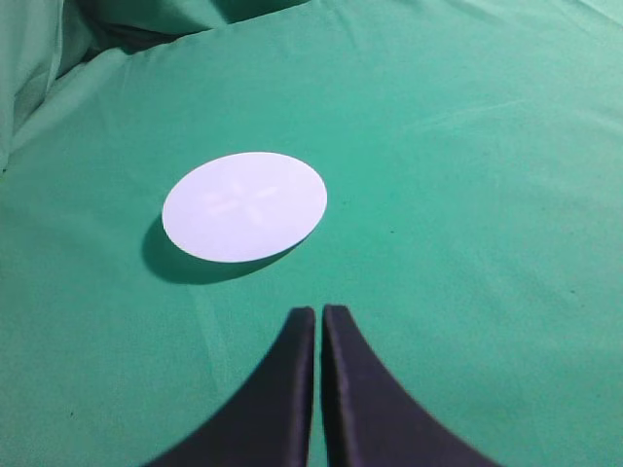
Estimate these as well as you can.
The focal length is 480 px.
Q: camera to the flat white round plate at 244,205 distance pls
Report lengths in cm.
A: Around 34.2 cm.
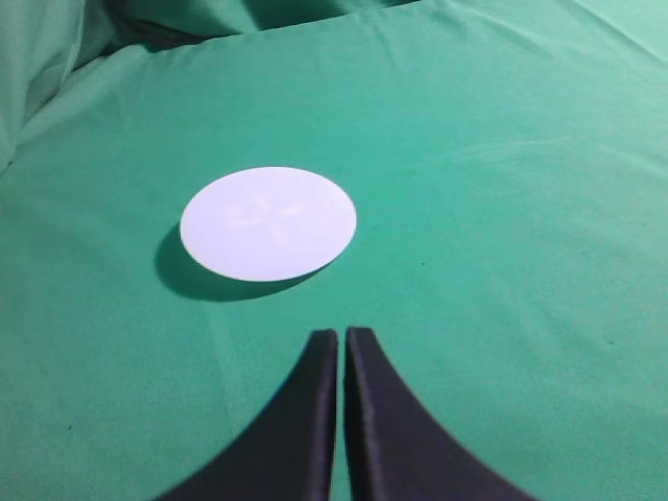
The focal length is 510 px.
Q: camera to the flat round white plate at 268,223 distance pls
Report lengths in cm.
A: Around 34.6 cm.
